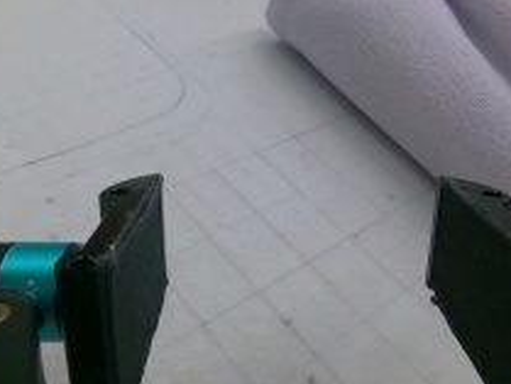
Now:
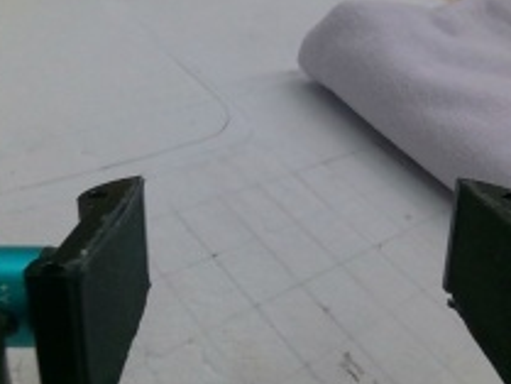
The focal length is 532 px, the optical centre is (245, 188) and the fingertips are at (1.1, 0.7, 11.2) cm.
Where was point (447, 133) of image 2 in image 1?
[432, 99]
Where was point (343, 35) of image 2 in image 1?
out of view
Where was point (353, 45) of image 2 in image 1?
out of view
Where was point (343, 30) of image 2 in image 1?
out of view
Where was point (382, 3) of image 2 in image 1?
out of view
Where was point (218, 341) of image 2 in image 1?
[154, 374]
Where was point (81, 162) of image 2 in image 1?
[4, 158]
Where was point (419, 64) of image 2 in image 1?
[398, 18]
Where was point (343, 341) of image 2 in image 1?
[307, 361]
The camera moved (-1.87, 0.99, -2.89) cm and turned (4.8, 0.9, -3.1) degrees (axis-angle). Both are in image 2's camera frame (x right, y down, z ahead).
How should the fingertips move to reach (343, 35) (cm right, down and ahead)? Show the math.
Match in image 1: out of view, so can't triangulate
Depth ≈ 25.9 cm
Right of the camera = (x − centre x) × depth ÷ focal length = (343 − 245) × 25.9 ÷ 532 = 4.8 cm
Down from the camera = (y − centre y) × depth ÷ focal length = (35 − 188) × 25.9 ÷ 532 = -7.4 cm
From the fingertips = (right, down, depth) − fingertips = (4.8, -7.4, 25.9) − (1.1, 0.7, 11.2) = (3.7, -8.1, 14.7) cm
Between the fingers? no
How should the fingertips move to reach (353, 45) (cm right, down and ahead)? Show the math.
Match in image 1: out of view, so can't triangulate
Depth ≈ 25.5 cm
Right of the camera = (x − centre x) × depth ÷ focal length = (353 − 245) × 25.5 ÷ 532 = 5.2 cm
Down from the camera = (y − centre y) × depth ÷ focal length = (45 − 188) × 25.5 ÷ 532 = -6.9 cm
From the fingertips = (right, down, depth) − fingertips = (5.2, -6.9, 25.5) − (1.1, 0.7, 11.2) = (4.1, -7.6, 14.3) cm
Between the fingers? no
